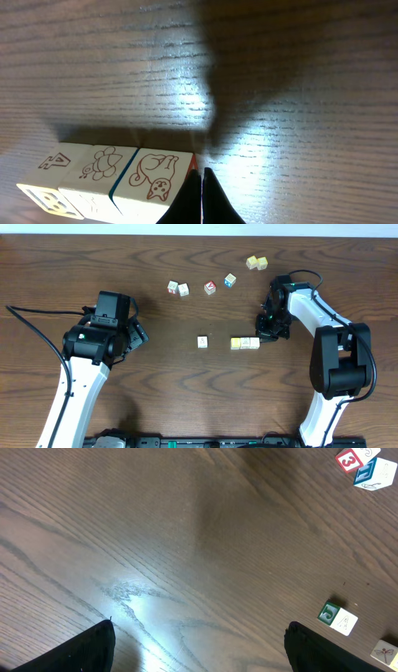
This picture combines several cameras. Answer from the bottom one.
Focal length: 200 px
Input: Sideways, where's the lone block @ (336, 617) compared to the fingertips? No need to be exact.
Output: Right by 7 in
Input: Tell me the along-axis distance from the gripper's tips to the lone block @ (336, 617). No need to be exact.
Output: Approximately 5 in
